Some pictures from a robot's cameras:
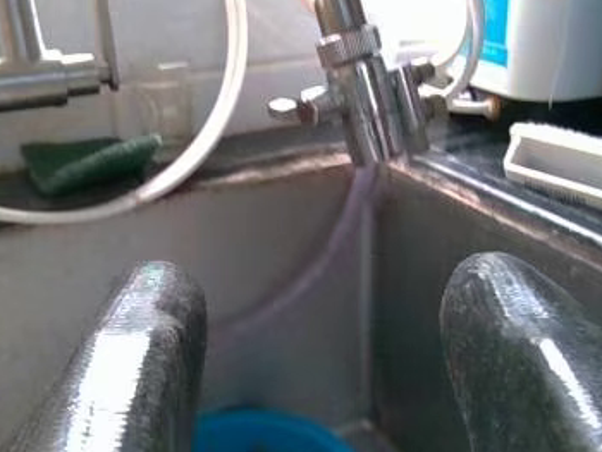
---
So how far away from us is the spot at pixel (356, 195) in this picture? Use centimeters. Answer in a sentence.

That's 44.5 centimeters.

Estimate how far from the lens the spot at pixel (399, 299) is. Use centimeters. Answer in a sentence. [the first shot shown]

It's 43.9 centimeters away.

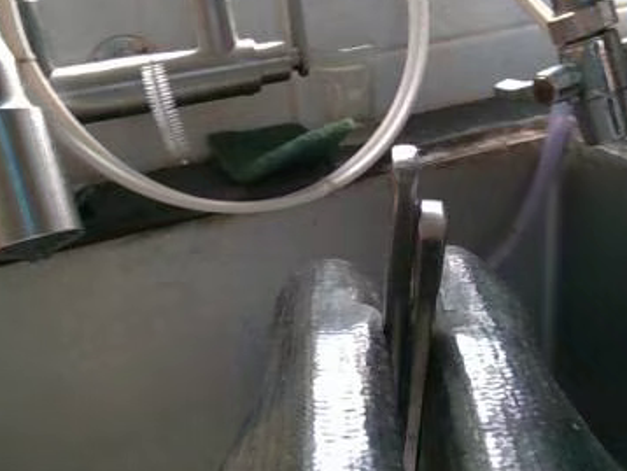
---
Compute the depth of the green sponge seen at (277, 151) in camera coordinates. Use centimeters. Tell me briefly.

Looks like 37.7 centimeters.

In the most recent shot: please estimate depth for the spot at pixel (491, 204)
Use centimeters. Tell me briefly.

Looks like 43.1 centimeters.

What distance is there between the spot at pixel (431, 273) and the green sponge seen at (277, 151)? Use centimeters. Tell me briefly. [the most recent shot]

Best guess: 31.1 centimeters.

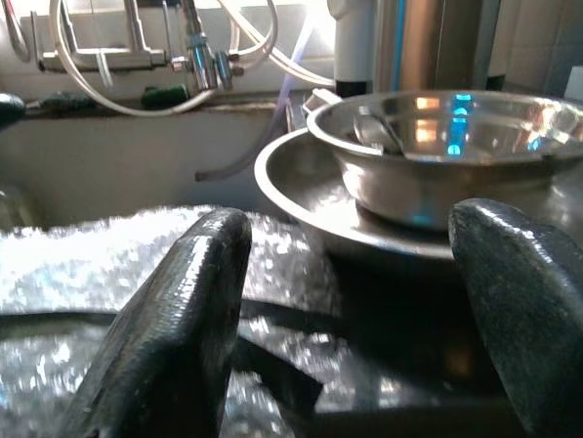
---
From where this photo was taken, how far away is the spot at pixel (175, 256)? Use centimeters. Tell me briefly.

About 7.1 centimeters from the camera.

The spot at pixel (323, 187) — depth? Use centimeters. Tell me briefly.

22.9 centimeters or so.

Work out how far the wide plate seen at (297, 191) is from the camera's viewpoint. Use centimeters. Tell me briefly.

Close to 21.8 centimeters.

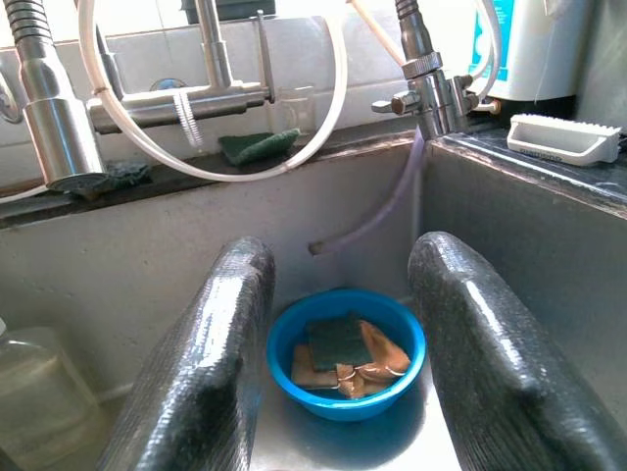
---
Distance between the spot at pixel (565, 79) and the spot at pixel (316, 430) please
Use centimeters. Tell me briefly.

Roughly 38.6 centimeters in a straight line.

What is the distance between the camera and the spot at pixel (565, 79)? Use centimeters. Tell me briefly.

Roughly 35.1 centimeters.

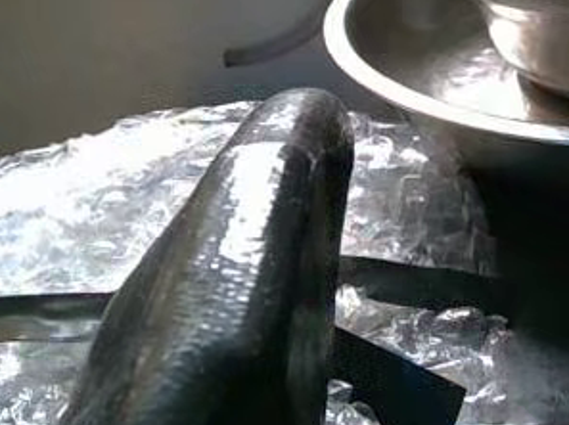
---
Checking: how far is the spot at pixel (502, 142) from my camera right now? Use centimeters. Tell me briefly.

Estimated at 14.3 centimeters.

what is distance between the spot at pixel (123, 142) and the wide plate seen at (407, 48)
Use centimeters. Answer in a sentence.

I'd say 9.6 centimeters.

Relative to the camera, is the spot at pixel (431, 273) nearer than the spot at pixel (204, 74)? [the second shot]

Yes.

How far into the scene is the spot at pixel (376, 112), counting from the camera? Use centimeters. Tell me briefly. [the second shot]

About 42.8 centimeters from the camera.

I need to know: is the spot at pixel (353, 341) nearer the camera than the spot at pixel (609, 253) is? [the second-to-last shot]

No.

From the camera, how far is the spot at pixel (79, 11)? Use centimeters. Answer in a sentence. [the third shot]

It's roughly 51.8 centimeters from the lens.

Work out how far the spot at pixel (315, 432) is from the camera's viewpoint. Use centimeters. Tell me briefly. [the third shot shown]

10.0 centimeters.

